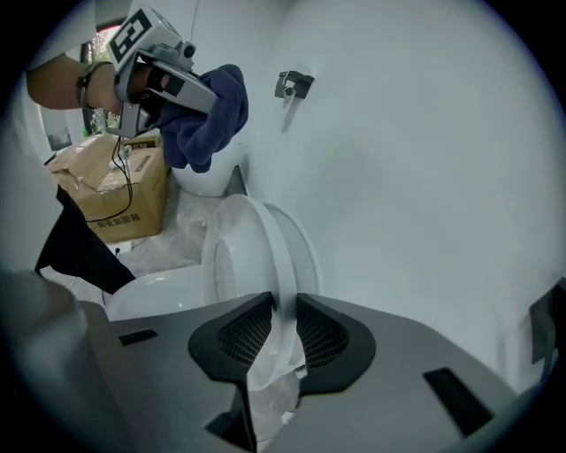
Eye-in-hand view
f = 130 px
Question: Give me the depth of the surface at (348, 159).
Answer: 34.3cm.

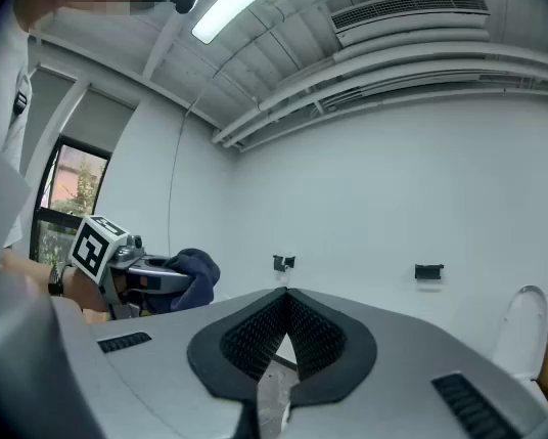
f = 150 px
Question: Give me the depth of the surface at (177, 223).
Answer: 152.9cm.

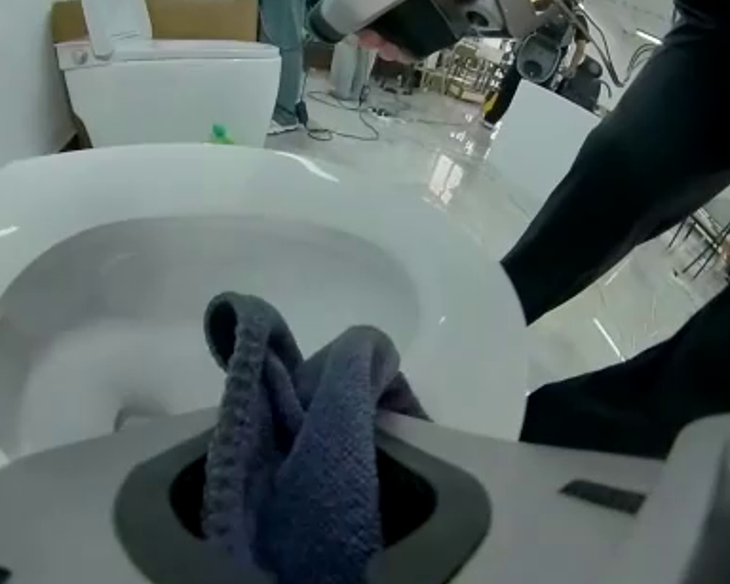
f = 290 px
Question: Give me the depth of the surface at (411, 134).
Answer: 180.6cm.

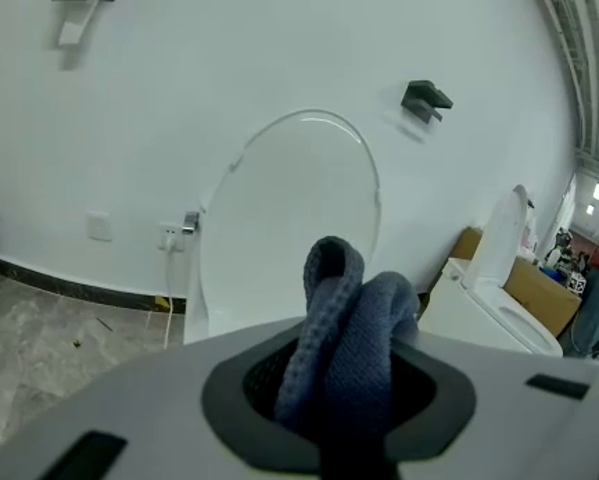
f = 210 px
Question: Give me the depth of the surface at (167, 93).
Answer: 42.7cm.

